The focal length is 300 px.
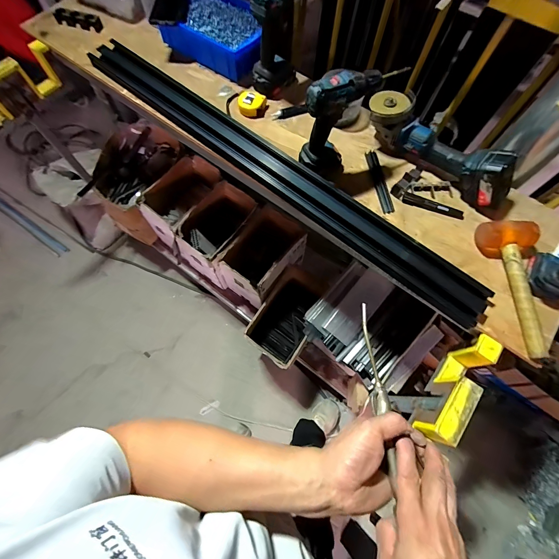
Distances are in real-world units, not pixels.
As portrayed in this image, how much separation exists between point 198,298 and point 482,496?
61.99 inches

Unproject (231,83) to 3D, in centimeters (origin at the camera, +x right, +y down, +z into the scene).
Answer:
(-13.5, -54.7, 82.5)

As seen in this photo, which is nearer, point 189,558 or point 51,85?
point 189,558

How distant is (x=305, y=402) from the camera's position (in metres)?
1.386

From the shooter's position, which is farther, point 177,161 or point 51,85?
point 177,161

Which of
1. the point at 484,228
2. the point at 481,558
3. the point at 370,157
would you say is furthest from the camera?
the point at 481,558

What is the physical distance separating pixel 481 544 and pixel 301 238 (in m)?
1.437

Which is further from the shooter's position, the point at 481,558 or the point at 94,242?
the point at 94,242

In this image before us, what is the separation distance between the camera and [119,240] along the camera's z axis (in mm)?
1655

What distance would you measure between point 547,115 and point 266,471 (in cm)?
82.9

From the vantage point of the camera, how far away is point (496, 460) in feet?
4.353

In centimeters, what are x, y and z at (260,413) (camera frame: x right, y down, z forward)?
(-9.0, 61.7, 136.0)

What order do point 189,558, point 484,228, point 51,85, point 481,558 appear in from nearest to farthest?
point 189,558 → point 484,228 → point 51,85 → point 481,558

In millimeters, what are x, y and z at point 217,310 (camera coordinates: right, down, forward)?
(-325, 162, 1538)

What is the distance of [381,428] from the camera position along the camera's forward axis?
0.333m

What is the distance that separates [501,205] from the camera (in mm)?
689

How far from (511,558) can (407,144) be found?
1.668m

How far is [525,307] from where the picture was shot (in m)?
0.587

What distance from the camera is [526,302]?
0.589 meters

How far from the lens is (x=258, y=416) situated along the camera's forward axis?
135.6 cm

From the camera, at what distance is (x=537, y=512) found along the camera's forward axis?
1241 mm

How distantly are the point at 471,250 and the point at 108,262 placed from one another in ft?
5.294

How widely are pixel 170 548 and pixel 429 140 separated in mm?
825
